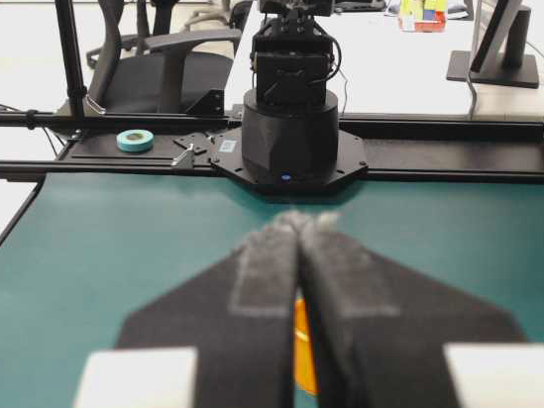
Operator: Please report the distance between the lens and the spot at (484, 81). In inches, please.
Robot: Its depth is about 43 inches.
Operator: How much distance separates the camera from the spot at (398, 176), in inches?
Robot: It's about 31 inches away.
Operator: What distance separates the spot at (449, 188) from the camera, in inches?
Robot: The spot at (449, 188) sits about 31 inches away.
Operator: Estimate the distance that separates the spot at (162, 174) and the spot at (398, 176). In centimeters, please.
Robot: Best guess: 29 centimeters.
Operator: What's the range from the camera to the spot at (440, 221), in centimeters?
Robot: 71 centimeters, roughly.
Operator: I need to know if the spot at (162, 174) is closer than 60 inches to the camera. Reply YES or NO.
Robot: YES
